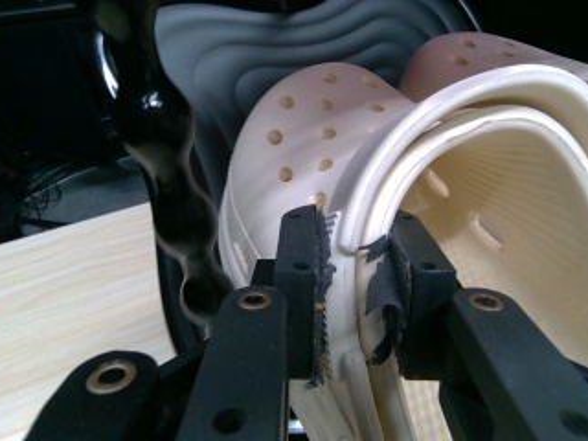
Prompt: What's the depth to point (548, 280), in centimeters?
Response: 15.5

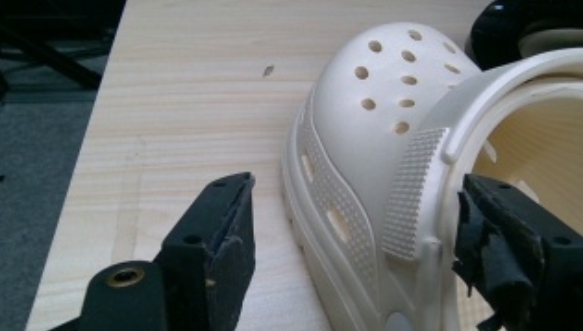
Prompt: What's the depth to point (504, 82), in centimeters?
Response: 9.3

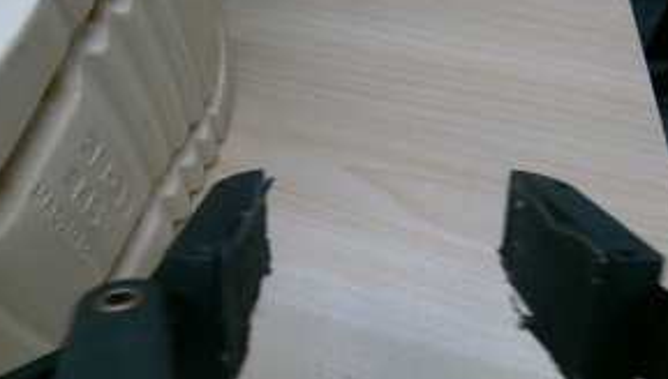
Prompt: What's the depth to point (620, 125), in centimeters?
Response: 24.8

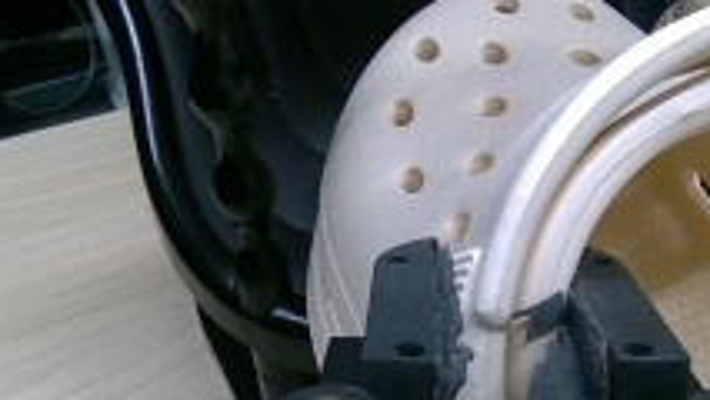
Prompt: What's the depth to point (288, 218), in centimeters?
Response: 22.5

